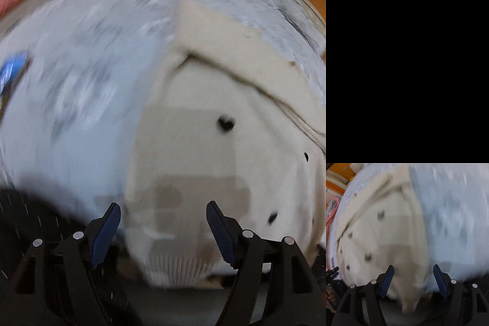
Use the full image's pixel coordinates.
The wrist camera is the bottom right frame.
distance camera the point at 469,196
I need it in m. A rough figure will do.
0.12 m

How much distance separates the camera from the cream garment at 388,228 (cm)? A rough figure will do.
18 cm

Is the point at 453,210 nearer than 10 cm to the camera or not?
no

